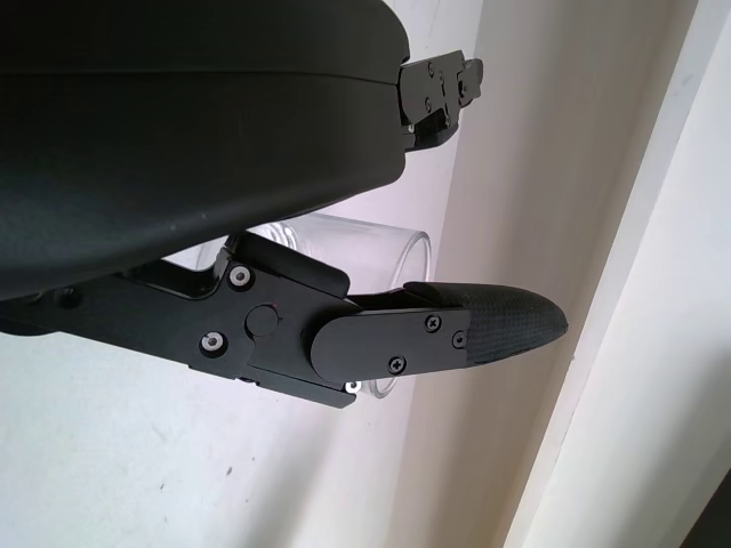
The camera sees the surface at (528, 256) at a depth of 56 cm.
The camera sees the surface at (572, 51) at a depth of 49 cm.
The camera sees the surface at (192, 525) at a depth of 25 cm.
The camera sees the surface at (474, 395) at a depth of 64 cm.
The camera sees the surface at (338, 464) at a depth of 45 cm.
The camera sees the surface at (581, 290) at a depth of 51 cm.
